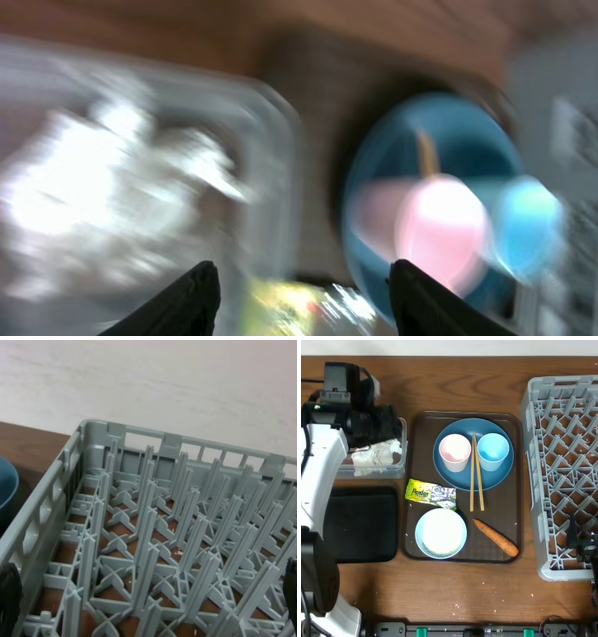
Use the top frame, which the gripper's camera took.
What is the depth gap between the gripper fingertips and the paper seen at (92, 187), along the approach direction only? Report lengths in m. 0.105 metres
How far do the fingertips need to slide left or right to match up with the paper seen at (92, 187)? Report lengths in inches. 5.5 inches left
